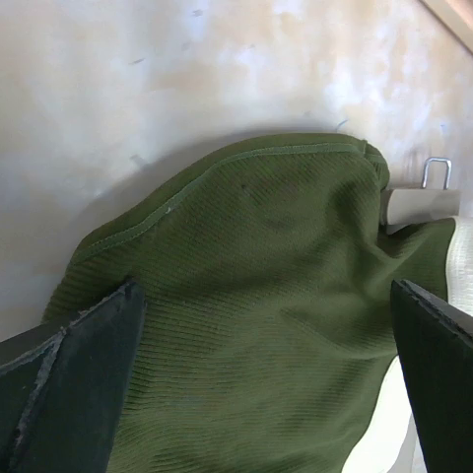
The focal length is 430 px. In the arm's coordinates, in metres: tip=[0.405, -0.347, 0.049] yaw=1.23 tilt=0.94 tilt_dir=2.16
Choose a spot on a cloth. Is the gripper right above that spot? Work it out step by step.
Cloth: pixel (256, 251)
Where the gripper would land: (217, 274)
Error right in the image ≈ 0.020 m
Error up in the image ≈ 0.006 m
Image right, in the arm's axes = (cos(yaw), sin(yaw)) = (cos(1.23), sin(1.23)) = (0.334, 0.942)
Image up, in the arm's axes = (-sin(yaw), cos(yaw)) = (-0.942, 0.334)
Move = error right · image right + error up · image up = 0.020 · (0.334, 0.942) + 0.006 · (-0.942, 0.334) = (0.001, 0.021) m
New position = tip + move = (0.405, -0.347) + (0.001, 0.021) = (0.406, -0.326) m
Distance to move = √(0.001² + 0.021²) = 0.021 m
Lined up (within 0.02 m)? 0.021 ≥ 0.02, so no
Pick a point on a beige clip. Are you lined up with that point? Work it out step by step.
Beige clip: pixel (413, 206)
Where the gripper would land: (217, 274)
Error right in the image ≈ 0.130 m
Error up in the image ≈ 0.020 m
Image right, in the arm's axes = (cos(yaw), sin(yaw)) = (cos(1.23), sin(1.23)) = (0.334, 0.942)
Image up, in the arm's axes = (-sin(yaw), cos(yaw)) = (-0.942, 0.334)
Move = error right · image right + error up · image up = 0.130 · (0.334, 0.942) + 0.020 · (-0.942, 0.334) = (0.025, 0.129) m
New position = tip + move = (0.405, -0.347) + (0.025, 0.129) = (0.430, -0.218) m
Distance to move = √(0.025² + 0.129²) = 0.131 m
Lined up (within 0.02 m)? 0.131 ≥ 0.02, so no
